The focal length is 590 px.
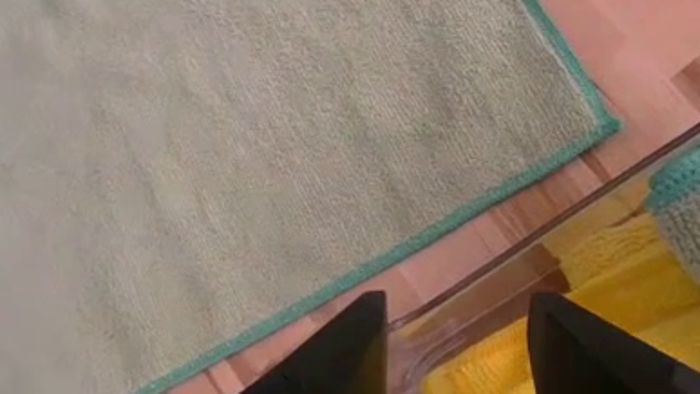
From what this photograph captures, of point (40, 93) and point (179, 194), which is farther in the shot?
point (40, 93)

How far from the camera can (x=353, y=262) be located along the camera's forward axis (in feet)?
0.846

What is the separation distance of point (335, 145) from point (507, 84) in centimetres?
8.0

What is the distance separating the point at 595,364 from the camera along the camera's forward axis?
71mm

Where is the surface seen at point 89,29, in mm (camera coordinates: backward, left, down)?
(-320, 134, -87)

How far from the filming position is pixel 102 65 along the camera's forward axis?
31.4 centimetres

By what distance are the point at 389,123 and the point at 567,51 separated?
0.082 m

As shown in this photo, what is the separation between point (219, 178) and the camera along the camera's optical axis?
0.931ft

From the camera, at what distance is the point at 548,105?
24.1 centimetres

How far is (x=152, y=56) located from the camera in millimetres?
305

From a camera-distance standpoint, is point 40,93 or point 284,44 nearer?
point 284,44

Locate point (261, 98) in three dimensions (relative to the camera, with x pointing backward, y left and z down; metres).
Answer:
(-0.283, 0.041, -0.046)

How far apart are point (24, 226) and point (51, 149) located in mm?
42

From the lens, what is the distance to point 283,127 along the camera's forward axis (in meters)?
0.277

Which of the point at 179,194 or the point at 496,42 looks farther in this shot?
the point at 179,194

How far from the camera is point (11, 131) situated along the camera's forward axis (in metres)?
0.326

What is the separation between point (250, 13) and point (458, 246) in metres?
0.151
